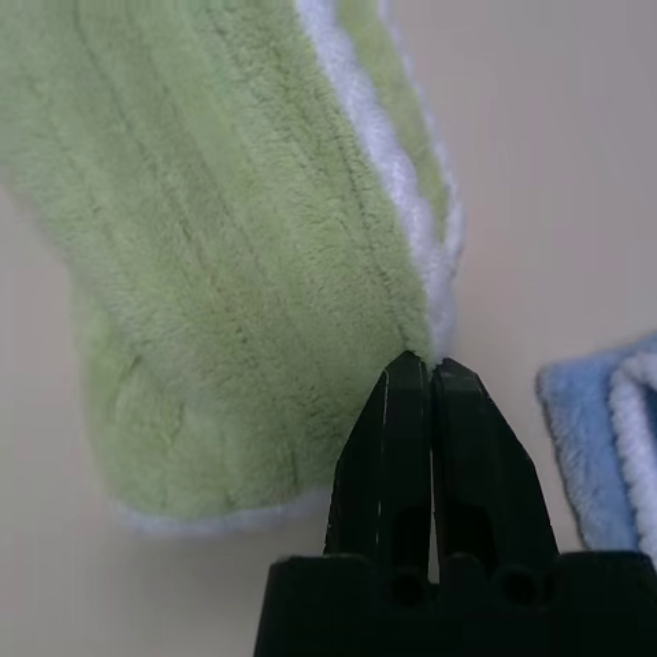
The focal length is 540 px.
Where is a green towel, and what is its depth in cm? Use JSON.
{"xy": [227, 163], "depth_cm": 14.7}
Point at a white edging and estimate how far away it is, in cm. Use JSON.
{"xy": [409, 201], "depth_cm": 15.3}
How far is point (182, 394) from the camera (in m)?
0.147
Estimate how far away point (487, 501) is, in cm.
8.2
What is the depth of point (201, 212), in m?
0.148
